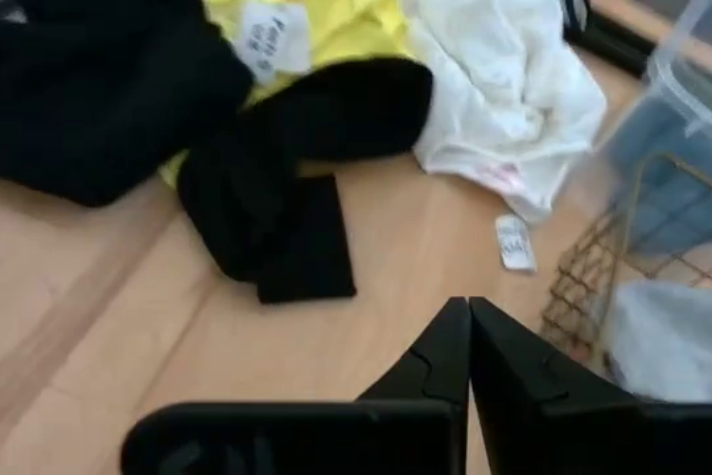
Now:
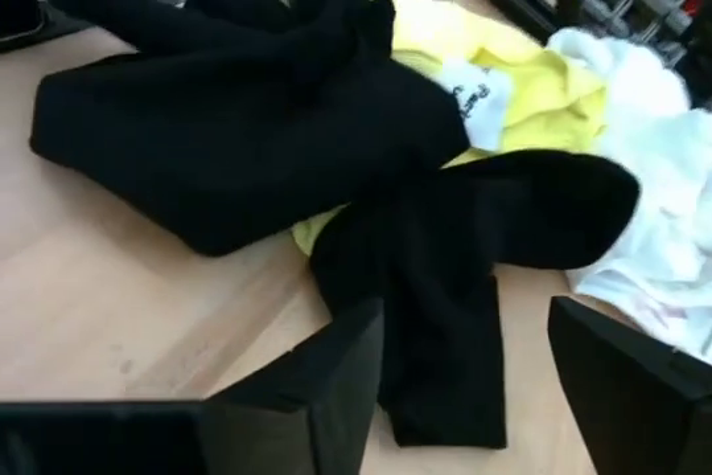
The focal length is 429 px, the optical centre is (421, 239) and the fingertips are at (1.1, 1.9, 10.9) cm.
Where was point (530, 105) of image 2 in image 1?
[328, 24]
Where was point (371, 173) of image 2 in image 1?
[184, 120]
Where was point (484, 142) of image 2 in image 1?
[295, 67]
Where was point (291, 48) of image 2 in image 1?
[94, 35]
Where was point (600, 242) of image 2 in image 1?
[412, 126]
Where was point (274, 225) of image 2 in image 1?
[138, 173]
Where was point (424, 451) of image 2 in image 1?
[289, 306]
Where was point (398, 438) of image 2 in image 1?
[262, 300]
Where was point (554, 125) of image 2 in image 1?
[356, 36]
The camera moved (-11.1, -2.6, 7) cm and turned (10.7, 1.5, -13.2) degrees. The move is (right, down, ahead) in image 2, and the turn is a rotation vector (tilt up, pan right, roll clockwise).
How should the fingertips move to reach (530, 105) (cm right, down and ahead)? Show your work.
Same point in image 1: (328, 24)
Lens distortion: small
With the camera's turn undone = (328, 24) rotated by (-10.7, -1.5, 13.2) degrees = (363, 100)
Shift in x = 363 - 530 = -167 px
Pixels from centre = 363 - 421 = -58 px
Depth = (focal length * move right - pixels from centre * move ahead) / shift = (429 * (-11.1) - (-58) * 7) / (-167) = (-4761.9 - (-406)) / (-167) = -4355.9 / (-167) = 26.1 cm
Right of the camera = (x - centre x) * depth / focal length = (530 - 421) * 26.1 / 429 = 6.6 cm
Down from the camera = (y - centre y) * depth / focal length = (105 - 239) * 26.1 / 429 = -8.2 cm
From the fingertips = (right, down, depth) - fingertips = (6.6, -8.2, 26.1) - (1.1, 1.9, 10.9) = (5.5, -10.1, 15.2) cm
Would the fingertips close on that exact spot? no
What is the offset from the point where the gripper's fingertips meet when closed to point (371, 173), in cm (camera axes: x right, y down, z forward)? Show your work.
Same point in image 1: (184, 120)
Lens distortion: small
With the camera's turn undone = (184, 120) rotated by (-10.7, -1.5, 13.2) degrees = (204, 151)
Shift in x = 204 - 371 = -167 px
Pixels from centre = 204 - 421 = -217 px
Depth = (focal length * move right - pixels from centre * move ahead) / shift = (429 * (-11.1) - (-217) * 7) / (-167) = (-4761.9 - (-1519)) / (-167) = -3242.9 / (-167) = 19.4 cm
Right of the camera = (x - centre x) * depth / focal length = (371 - 421) * 19.4 / 429 = -2.3 cm
Down from the camera = (y - centre y) * depth / focal length = (173 - 239) * 19.4 / 429 = -3.0 cm
From the fingertips = (right, down, depth) - fingertips = (-2.3, -3.0, 19.4) - (1.1, 1.9, 10.9) = (-3.4, -4.9, 8.5) cm
Would the fingertips close on that exact spot? no
